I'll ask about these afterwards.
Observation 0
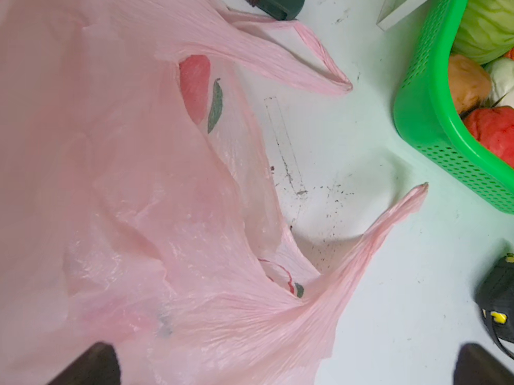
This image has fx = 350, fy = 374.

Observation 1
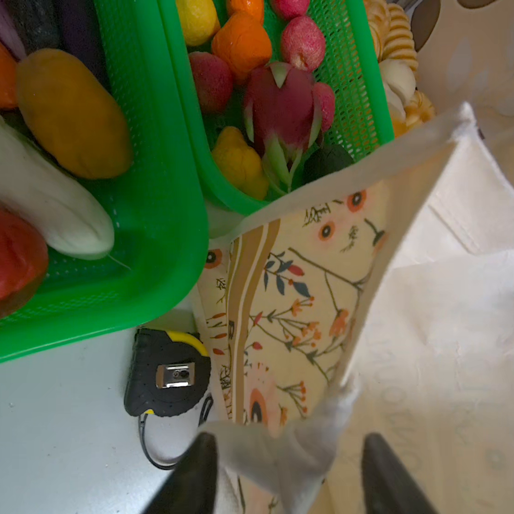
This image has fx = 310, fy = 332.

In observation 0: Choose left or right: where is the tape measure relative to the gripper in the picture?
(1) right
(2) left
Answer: 1
